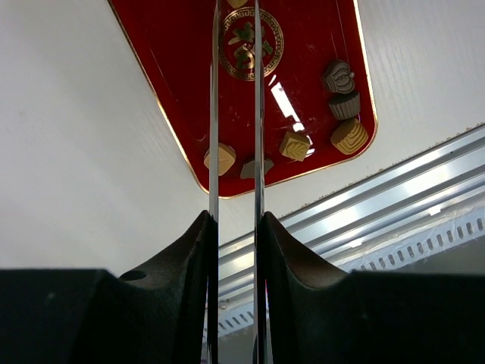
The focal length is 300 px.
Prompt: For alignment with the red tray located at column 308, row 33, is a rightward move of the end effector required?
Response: yes

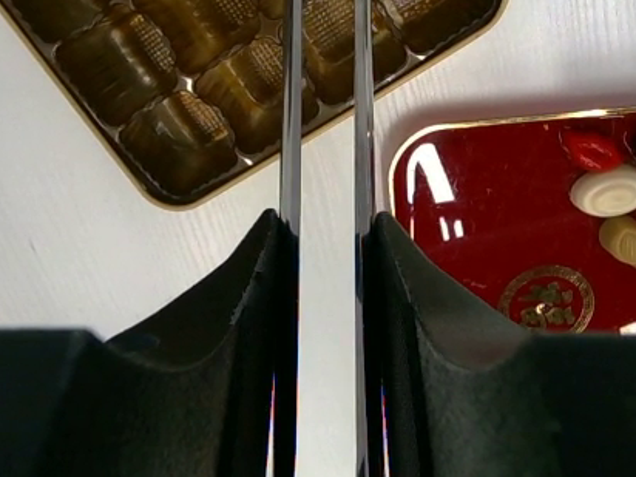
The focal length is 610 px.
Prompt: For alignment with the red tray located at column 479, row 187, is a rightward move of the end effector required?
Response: yes

